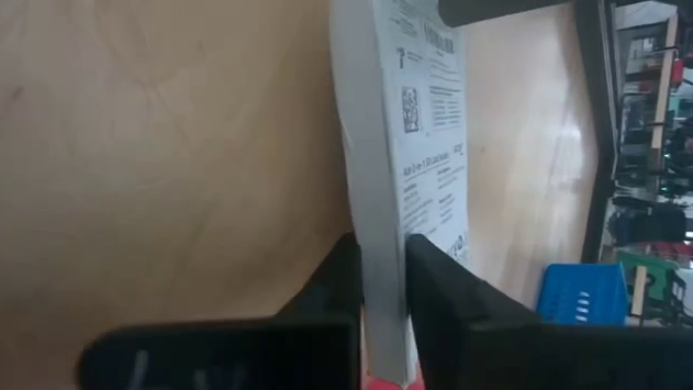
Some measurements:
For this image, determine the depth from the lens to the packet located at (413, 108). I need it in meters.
0.100

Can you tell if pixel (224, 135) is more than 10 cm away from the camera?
No.

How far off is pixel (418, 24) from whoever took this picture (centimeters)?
10.6

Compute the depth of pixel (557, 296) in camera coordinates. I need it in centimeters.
31.7

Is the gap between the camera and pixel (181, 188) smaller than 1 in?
No.

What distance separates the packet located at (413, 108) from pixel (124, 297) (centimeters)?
8.2

